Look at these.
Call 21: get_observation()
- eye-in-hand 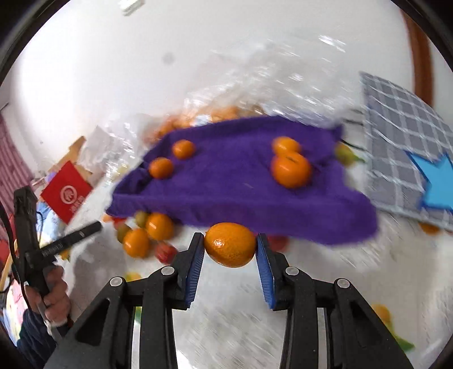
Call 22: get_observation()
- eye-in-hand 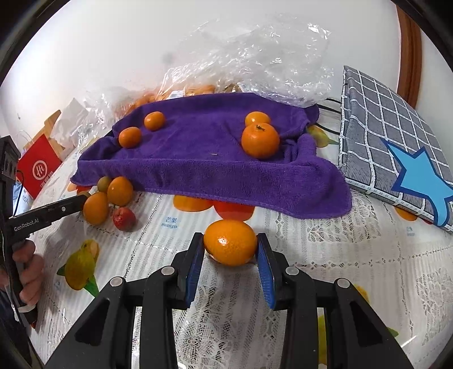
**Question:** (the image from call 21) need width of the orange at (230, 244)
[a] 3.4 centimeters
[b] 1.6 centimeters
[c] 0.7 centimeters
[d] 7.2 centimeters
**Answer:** a

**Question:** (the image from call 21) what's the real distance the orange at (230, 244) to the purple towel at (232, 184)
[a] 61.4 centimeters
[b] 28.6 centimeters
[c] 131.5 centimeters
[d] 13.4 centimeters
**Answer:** d

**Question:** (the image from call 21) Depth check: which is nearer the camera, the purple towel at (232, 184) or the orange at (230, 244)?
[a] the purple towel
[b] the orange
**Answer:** b

